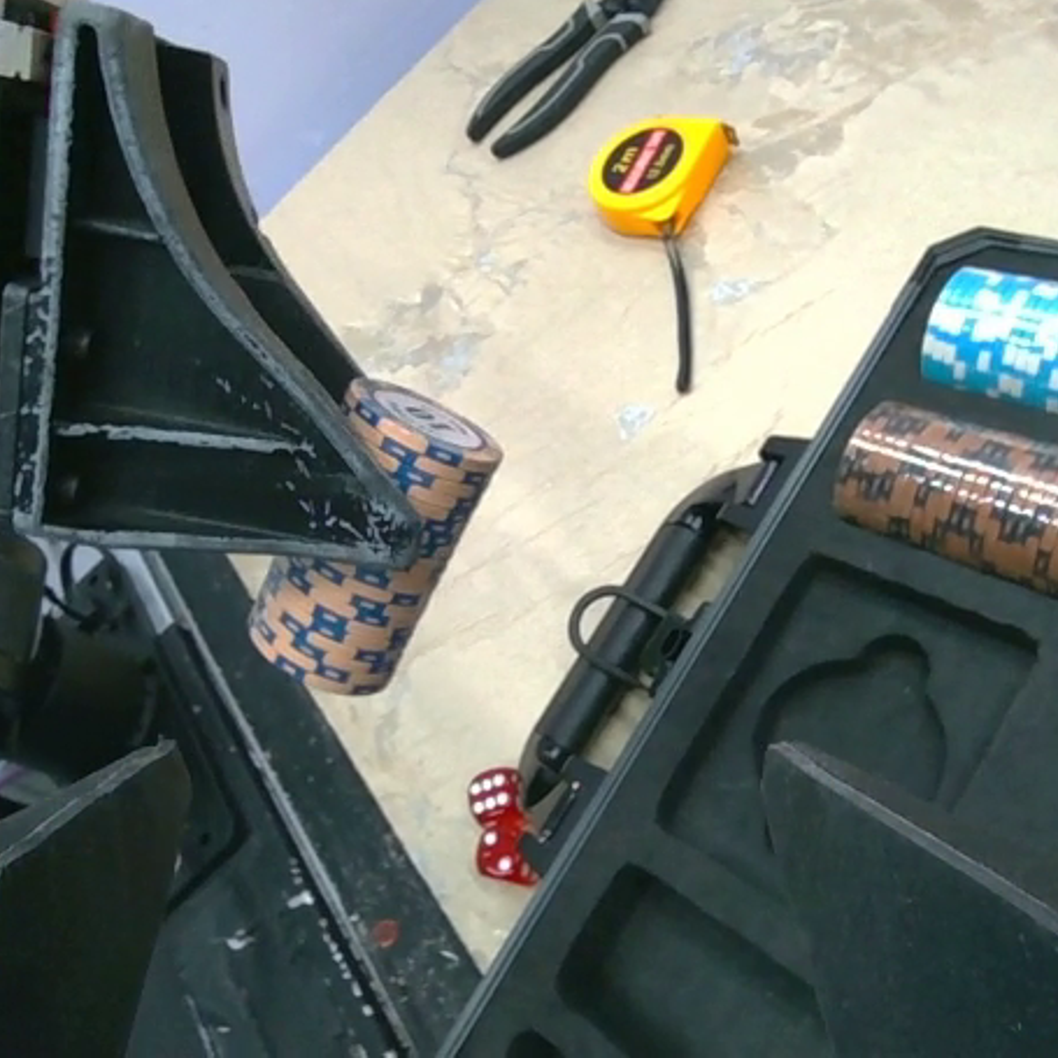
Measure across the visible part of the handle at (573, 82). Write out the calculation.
Actual size ≈ 10.2 cm
Edge pixels: (505, 156), (638, 14)
Apparent size = √((638 − 505)² + (156 − 14)²) = 195 px
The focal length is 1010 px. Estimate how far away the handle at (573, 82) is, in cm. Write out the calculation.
Distance from the camera = focal length × actual size / apparent size = 1010 × 10.2 / 195 = 52.8 cm
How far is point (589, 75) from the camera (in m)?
0.536
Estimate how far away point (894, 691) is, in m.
0.287
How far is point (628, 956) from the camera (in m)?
0.286
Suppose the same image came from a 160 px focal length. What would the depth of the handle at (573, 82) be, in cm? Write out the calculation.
Distance from the camera = focal length × actual size / apparent size = 160 × 10.2 / 195 = 8.4 cm
